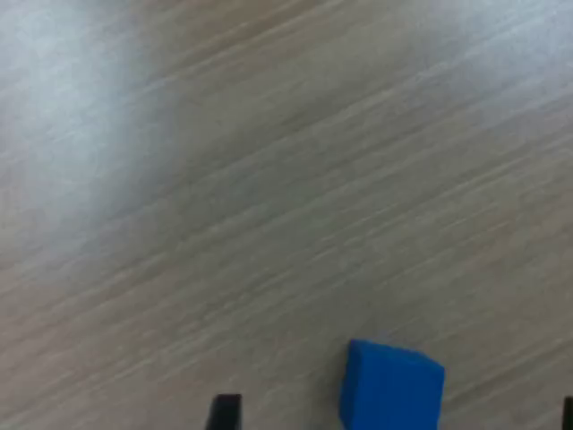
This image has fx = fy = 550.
In this image, the depth of the spot at pixel 323,210 is roughly 191 mm.
Between the spot at pixel 41,226 and the blue cube at 391,386, the lens is nearest to the blue cube at 391,386.
The distance from the camera to the spot at pixel 491,228 comes out to 192 mm.
